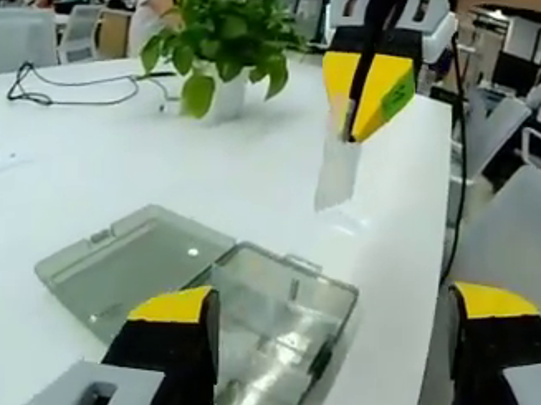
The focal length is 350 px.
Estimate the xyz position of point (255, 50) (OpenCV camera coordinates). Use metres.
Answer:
(-0.036, -0.294, 0.634)

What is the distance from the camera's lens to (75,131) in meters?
0.55

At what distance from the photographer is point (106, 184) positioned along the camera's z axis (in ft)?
1.43

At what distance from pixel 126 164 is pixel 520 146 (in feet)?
8.37

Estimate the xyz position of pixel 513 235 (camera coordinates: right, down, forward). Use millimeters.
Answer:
(253, 47, 305)

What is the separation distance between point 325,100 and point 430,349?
3.118 ft

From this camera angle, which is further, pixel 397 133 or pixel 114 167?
pixel 397 133

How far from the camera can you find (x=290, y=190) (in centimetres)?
51.3

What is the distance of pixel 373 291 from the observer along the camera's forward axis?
0.34m

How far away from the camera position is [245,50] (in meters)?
0.64

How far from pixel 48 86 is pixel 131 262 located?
28.54 inches

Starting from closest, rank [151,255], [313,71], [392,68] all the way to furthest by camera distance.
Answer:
1. [392,68]
2. [151,255]
3. [313,71]

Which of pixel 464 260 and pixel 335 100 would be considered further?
pixel 464 260

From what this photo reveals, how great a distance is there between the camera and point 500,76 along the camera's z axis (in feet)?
8.86

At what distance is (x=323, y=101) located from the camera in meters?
1.06

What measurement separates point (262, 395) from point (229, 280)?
0.11 metres

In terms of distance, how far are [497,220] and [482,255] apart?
0.164ft

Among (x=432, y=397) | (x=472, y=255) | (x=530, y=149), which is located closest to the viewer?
(x=432, y=397)

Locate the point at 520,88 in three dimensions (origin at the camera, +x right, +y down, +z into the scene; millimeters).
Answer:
(2305, -987, 2492)

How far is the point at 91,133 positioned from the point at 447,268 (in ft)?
1.98

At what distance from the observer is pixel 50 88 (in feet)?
2.40

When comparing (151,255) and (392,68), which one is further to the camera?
(151,255)

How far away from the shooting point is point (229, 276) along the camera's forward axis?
30.6 centimetres
